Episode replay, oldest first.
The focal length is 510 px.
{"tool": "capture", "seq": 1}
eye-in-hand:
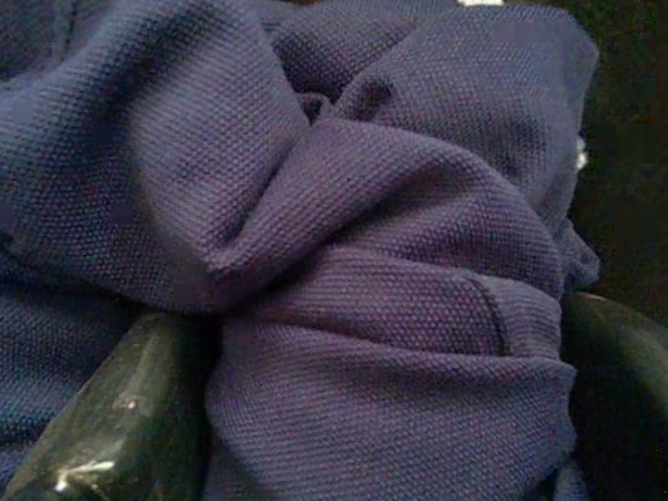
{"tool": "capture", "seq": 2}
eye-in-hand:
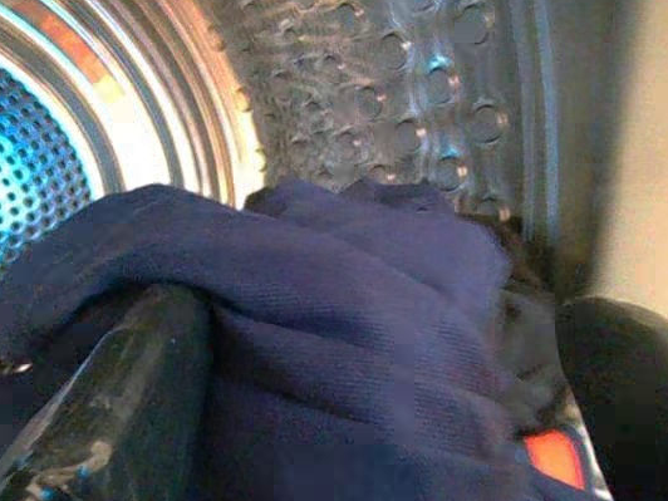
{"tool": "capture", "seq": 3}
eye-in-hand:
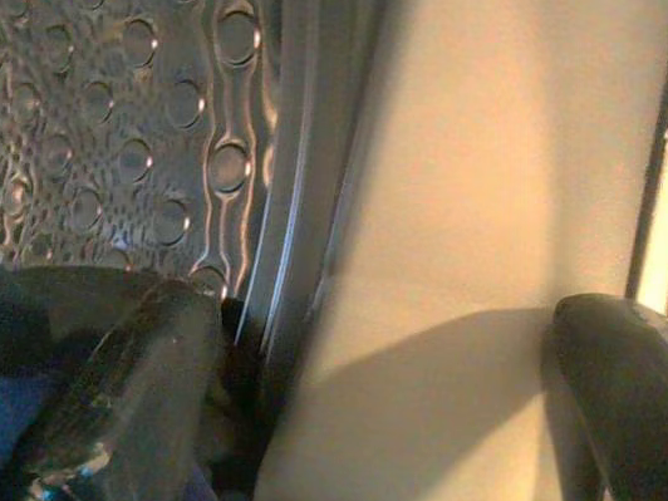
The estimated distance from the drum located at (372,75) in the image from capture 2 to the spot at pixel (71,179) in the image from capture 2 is 301 millimeters.
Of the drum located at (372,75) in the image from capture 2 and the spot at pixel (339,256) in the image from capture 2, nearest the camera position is the spot at pixel (339,256) in the image from capture 2.
